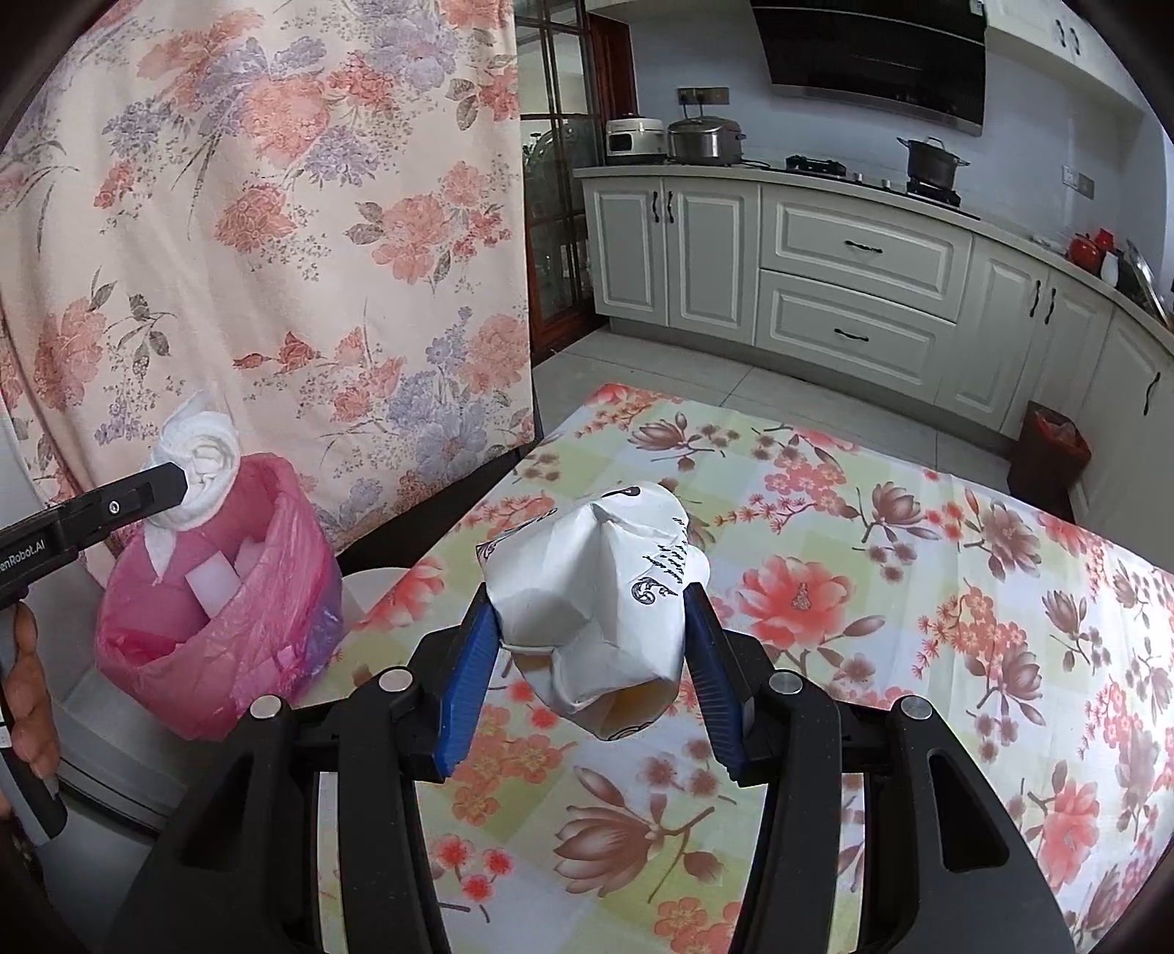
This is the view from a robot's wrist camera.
Which way does the towel at 205,452 travel if it's shoved inward, toward the photo's middle, left or right?
A: left
B: right
B: right

In an unaltered print of this photo, which half, right or left, should you tell a friend to check for the part of the towel at 205,452?
A: left
B: right
A: left

